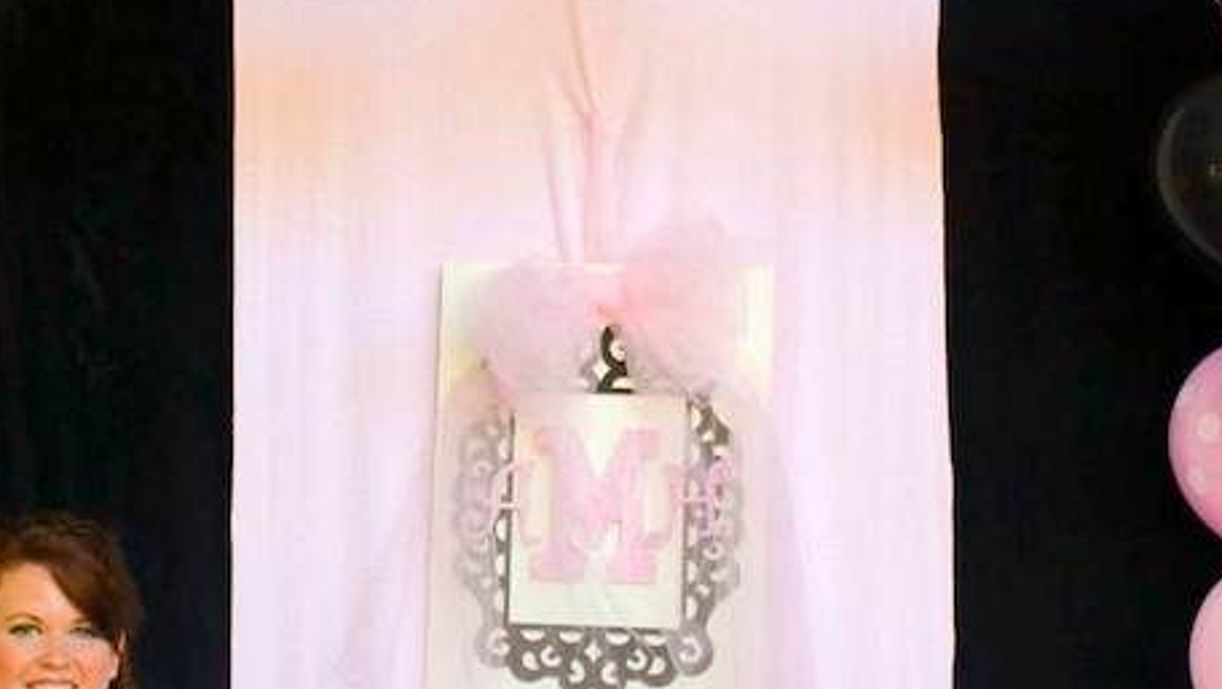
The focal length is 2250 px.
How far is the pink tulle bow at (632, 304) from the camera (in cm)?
304.3
